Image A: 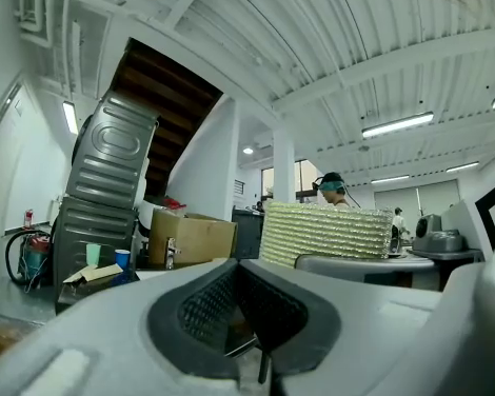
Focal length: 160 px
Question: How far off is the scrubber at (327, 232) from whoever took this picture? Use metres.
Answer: 0.13 meters

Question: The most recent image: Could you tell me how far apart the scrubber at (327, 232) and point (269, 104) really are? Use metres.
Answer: 2.28 meters

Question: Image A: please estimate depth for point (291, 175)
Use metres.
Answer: 2.18 meters

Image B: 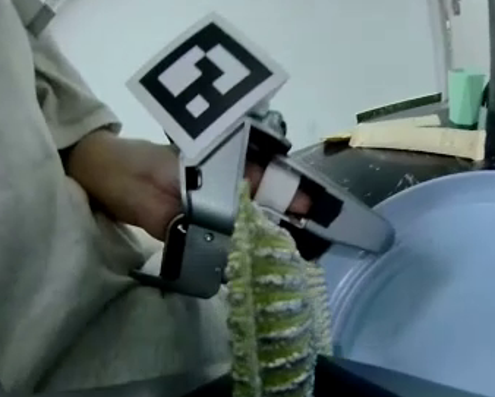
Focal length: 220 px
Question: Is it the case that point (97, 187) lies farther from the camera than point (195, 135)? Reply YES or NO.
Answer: YES

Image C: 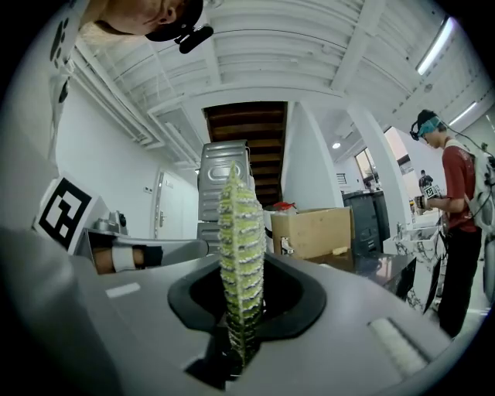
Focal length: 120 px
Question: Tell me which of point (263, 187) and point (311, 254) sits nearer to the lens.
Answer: Point (311, 254)

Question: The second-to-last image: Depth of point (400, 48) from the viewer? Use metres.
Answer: 1.52 meters

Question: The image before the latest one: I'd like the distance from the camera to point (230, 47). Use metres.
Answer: 0.11 meters

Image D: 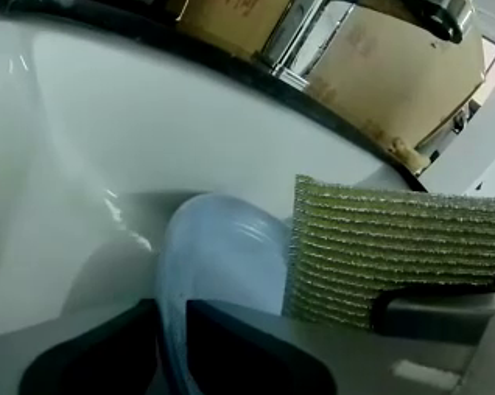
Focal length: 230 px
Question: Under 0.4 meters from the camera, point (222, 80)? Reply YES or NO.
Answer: YES

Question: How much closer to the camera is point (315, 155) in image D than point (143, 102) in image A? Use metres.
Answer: 1.26 meters

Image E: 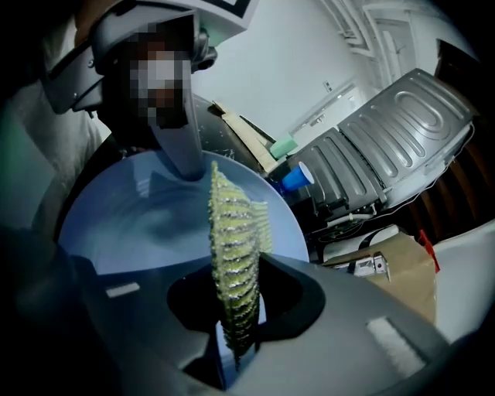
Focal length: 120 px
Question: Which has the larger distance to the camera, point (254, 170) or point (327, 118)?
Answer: Point (327, 118)

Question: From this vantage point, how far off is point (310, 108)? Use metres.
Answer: 1.69 meters

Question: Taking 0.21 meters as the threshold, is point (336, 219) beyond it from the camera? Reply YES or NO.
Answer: YES

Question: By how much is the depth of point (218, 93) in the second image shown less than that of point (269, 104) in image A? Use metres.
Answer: 1.88 meters

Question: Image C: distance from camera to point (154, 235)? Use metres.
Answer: 1.85 meters

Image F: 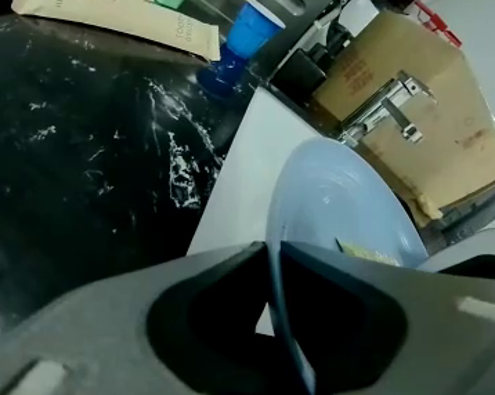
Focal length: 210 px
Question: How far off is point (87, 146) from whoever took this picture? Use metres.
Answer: 0.10 meters

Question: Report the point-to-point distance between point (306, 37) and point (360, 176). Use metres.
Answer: 0.54 meters

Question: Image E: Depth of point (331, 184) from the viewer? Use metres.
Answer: 0.54 meters

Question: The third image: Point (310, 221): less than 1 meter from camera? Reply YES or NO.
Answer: YES

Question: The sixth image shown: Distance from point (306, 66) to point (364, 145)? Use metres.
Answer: 0.28 meters

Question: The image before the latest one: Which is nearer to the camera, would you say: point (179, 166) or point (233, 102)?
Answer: Point (179, 166)

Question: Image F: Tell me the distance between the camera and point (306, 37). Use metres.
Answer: 0.48 meters

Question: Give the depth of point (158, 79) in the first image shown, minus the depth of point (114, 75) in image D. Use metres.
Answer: 1.31 meters

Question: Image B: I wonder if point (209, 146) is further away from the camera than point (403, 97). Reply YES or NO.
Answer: NO

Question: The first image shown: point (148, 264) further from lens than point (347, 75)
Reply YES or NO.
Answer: NO

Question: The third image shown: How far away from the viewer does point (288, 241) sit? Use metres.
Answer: 0.70 meters

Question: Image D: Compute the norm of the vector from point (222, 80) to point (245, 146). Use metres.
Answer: 0.06 meters

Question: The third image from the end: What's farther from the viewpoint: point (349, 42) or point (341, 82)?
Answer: Point (341, 82)

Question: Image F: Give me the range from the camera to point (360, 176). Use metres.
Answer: 0.18 meters

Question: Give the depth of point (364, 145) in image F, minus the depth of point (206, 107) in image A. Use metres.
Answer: -1.49 meters

